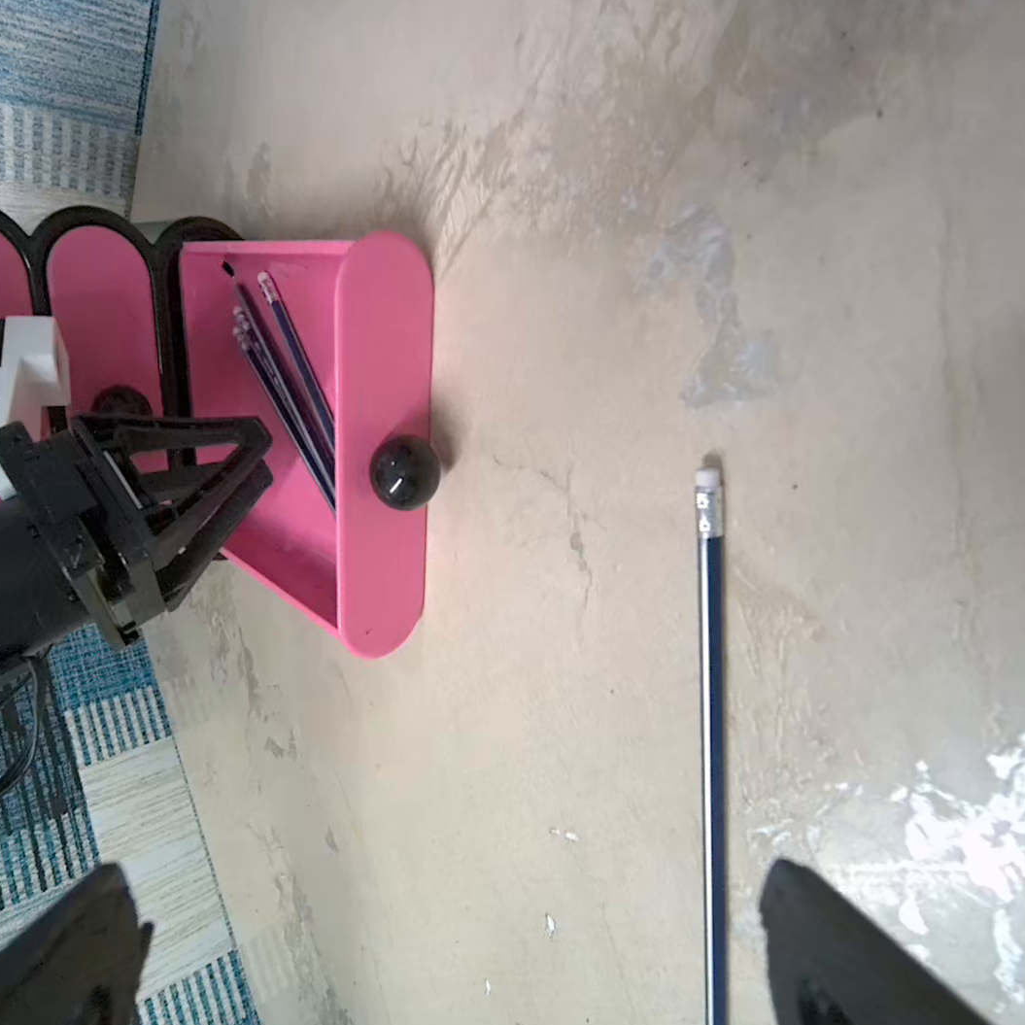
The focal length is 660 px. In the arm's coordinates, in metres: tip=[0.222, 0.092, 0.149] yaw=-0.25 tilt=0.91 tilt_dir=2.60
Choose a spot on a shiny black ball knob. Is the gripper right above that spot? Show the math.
Shiny black ball knob: at (404, 471)
Going straight down, the gripper lands at: (849, 657)
Gap right in the picture ≈ -0.161 m
Gap up in the picture ≈ 0.033 m
Picture right, in the arm's axes = (cos(yaw), sin(yaw)) = (cos(-0.25), sin(-0.25)) = (0.969, -0.247)
Picture up, in the arm's axes = (-sin(yaw), cos(yaw)) = (0.247, 0.969)
Move = gap right × picture right + gap up × picture up = -0.161 × (0.969, -0.247) + 0.033 × (0.247, 0.969) = (-0.148, 0.072) m
New position = tip + move = (0.222, 0.092) + (-0.148, 0.072) = (0.074, 0.164) m
Length of the move = √((-0.148)² + 0.072²) = 0.165 m
Lined up (within 0.02 m)? 0.165 ≥ 0.02, so no
